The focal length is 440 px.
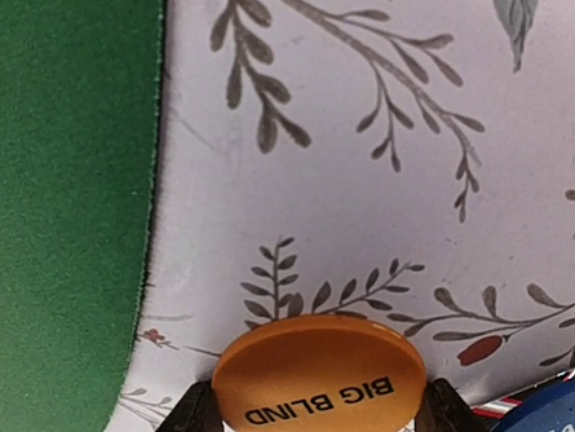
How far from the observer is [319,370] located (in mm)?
87

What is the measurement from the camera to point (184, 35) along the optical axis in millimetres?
60

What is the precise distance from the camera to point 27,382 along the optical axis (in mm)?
99

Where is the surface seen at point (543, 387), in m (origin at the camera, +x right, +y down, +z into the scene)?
(0.059, 0.042, 0.086)

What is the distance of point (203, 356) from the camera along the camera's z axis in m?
0.092

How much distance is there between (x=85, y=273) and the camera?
80 millimetres

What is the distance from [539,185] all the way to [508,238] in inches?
0.46

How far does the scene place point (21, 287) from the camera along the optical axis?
83 mm

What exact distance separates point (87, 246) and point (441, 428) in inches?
3.08

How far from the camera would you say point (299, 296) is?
83 millimetres

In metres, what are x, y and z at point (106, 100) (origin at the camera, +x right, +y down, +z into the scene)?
(-0.028, -0.017, 0.063)

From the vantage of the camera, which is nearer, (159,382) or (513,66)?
(513,66)

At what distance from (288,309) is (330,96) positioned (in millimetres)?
42

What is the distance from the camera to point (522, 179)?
0.229ft

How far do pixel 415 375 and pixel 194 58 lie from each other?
7.5 centimetres

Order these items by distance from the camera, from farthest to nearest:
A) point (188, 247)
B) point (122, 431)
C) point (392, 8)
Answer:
point (122, 431)
point (188, 247)
point (392, 8)

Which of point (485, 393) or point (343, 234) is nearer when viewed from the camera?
point (343, 234)

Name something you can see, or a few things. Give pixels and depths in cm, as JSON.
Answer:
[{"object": "orange round BIG BLIND button", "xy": [319, 383], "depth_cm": 8.9}]
